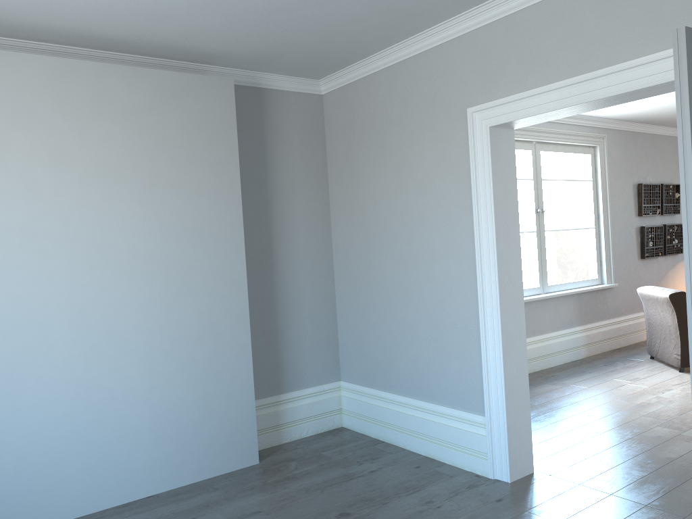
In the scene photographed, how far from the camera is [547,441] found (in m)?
4.14

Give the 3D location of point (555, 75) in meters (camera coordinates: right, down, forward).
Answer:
(1.08, -0.93, 3.10)

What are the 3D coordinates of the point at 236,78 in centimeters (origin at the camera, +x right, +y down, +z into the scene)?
(-78, -128, 431)

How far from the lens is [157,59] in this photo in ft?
12.9

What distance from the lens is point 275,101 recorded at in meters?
4.53

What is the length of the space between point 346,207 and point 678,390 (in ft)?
10.9

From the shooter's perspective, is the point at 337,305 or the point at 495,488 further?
the point at 337,305

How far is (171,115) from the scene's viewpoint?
3763mm

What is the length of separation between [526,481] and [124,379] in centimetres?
244

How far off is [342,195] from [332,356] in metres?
1.28

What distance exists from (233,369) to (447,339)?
1.42m

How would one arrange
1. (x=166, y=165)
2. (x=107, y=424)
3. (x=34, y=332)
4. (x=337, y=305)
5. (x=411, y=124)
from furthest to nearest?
(x=337, y=305)
(x=411, y=124)
(x=166, y=165)
(x=107, y=424)
(x=34, y=332)

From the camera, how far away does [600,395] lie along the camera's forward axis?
5.19 metres

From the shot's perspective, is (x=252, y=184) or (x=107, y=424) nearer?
(x=107, y=424)

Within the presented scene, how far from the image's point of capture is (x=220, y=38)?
3.64m

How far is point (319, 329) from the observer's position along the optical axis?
186 inches

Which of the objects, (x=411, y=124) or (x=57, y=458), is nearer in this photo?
(x=57, y=458)

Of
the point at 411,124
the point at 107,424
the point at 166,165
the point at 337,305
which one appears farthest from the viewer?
the point at 337,305

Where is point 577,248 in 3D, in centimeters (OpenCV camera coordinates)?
(1019, -32, 2638)

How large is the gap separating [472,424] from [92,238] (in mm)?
2522

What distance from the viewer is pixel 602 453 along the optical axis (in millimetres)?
3856

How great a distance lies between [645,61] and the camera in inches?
106

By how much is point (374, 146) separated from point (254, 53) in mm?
1040
